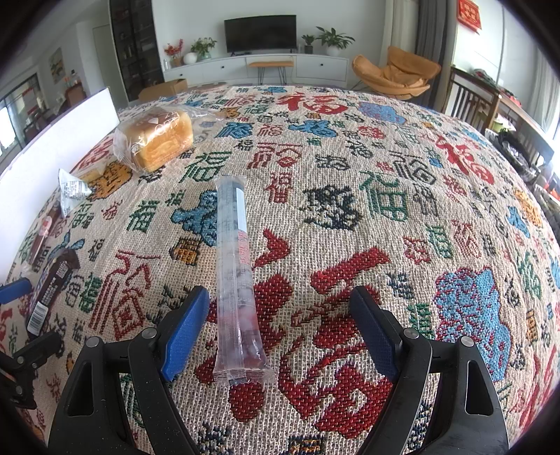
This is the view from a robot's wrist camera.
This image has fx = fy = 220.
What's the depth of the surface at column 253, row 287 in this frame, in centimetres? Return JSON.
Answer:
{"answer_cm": 12.4}
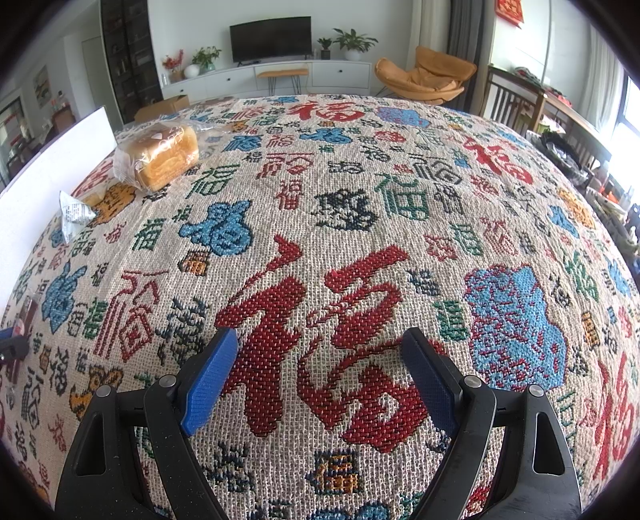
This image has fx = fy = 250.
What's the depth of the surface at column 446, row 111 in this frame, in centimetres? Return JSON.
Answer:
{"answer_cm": 38.9}
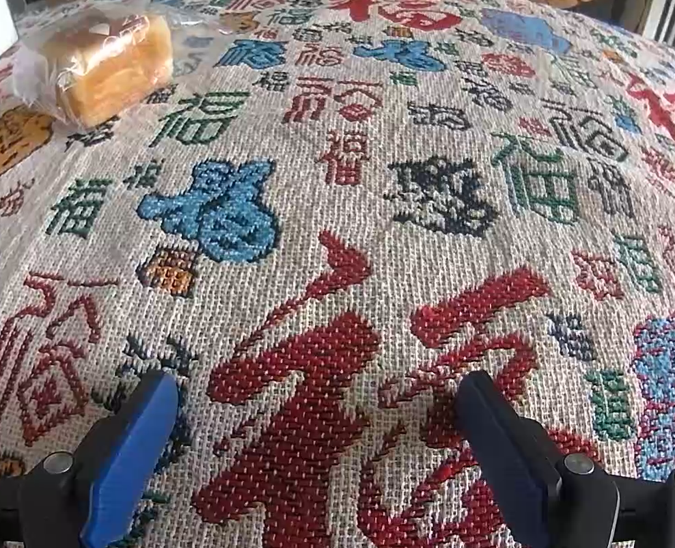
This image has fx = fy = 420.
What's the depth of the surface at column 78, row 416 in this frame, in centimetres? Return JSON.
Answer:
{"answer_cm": 10.7}
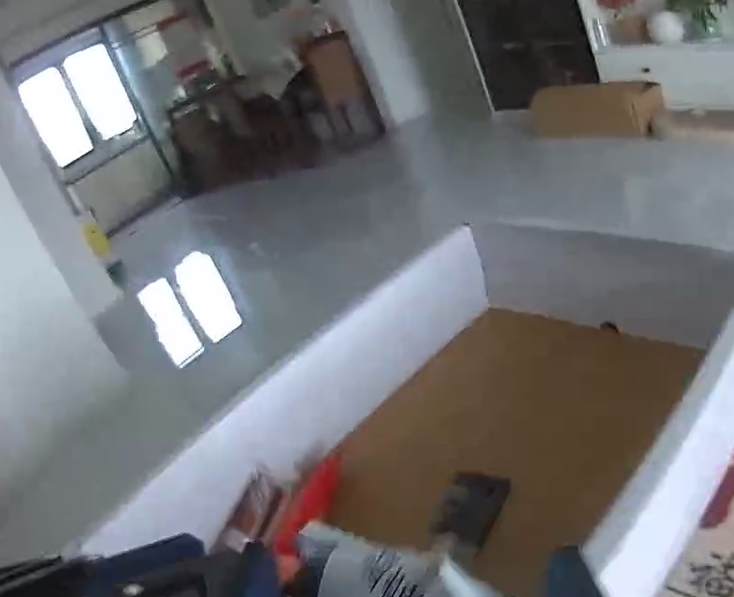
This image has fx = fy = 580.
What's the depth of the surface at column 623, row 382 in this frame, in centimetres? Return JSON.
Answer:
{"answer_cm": 43.0}
